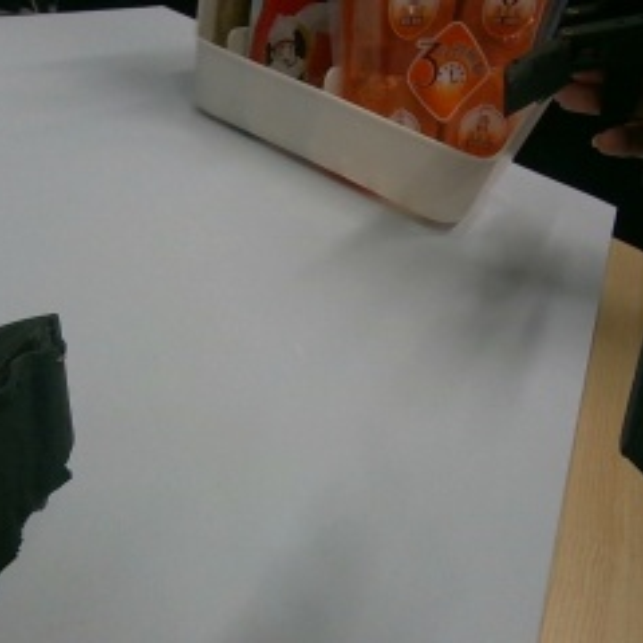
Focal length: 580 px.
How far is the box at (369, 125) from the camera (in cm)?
38.2
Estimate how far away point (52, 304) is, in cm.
22.9
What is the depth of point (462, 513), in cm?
20.5
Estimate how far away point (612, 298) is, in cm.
41.4
